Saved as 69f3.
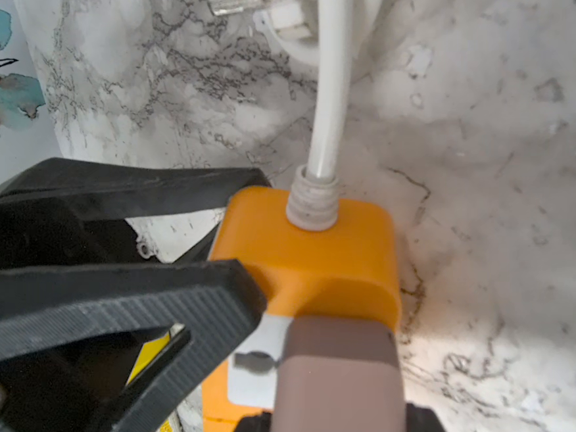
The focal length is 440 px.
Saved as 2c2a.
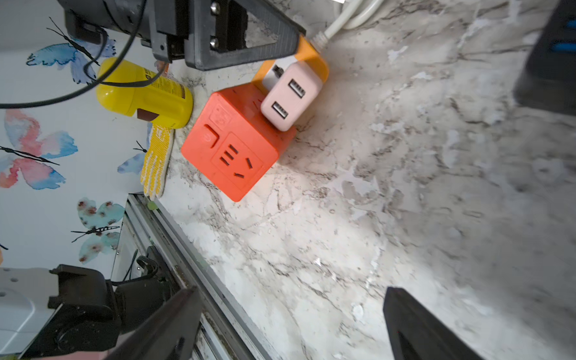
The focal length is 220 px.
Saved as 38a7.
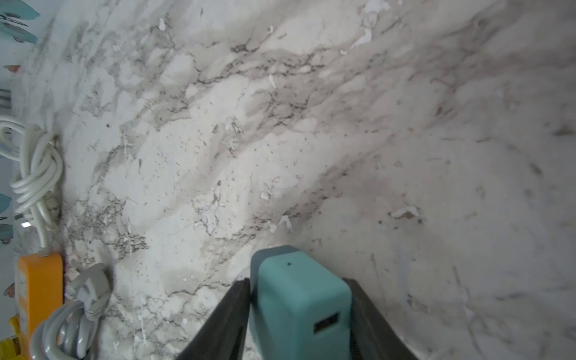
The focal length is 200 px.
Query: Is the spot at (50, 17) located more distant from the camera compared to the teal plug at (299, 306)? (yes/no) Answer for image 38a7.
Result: yes
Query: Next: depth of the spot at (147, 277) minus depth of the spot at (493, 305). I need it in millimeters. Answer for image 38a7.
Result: 114 millimetres
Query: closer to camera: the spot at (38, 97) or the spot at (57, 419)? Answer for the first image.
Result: the spot at (57, 419)
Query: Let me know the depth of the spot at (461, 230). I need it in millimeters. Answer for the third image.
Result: 80 millimetres
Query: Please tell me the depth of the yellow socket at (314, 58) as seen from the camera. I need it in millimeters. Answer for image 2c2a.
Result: 175 millimetres
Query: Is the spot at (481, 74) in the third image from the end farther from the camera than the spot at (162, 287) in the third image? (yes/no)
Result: no
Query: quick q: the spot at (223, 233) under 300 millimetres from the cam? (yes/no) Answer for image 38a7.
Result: yes
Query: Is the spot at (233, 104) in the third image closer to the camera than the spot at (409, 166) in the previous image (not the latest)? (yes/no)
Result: yes
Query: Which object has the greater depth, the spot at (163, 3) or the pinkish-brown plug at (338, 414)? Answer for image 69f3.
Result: the spot at (163, 3)
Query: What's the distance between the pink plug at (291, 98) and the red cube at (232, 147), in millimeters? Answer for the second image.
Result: 53 millimetres
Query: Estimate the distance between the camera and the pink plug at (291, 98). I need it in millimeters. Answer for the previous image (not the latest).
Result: 150 millimetres
